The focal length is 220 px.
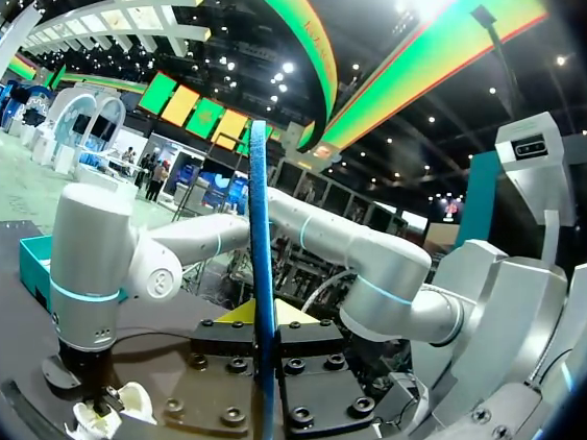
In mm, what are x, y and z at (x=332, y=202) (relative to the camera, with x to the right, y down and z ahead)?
(436, -194, 2467)

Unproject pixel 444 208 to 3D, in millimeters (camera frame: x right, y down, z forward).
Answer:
(5202, -408, 6281)

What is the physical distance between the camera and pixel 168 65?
498.6cm

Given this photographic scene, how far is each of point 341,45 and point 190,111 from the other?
4.92m

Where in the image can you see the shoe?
[112, 416]

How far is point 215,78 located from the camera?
224.94 inches

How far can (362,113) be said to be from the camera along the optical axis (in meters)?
4.90

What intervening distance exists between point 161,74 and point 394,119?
7.36 m

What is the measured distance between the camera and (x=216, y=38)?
3.97m

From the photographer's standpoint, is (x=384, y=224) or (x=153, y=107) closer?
(x=384, y=224)

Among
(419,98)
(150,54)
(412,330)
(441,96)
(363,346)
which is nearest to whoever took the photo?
(412,330)

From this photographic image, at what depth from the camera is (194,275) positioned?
2.94 metres

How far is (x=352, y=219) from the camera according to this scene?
98.52 inches

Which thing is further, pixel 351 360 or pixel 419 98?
pixel 419 98

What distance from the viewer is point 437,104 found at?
3.76 m

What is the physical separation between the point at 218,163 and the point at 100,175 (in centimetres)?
377.9

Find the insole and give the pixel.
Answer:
(261, 233)

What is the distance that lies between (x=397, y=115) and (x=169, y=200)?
7063 millimetres

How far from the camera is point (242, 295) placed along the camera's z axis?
2.86m
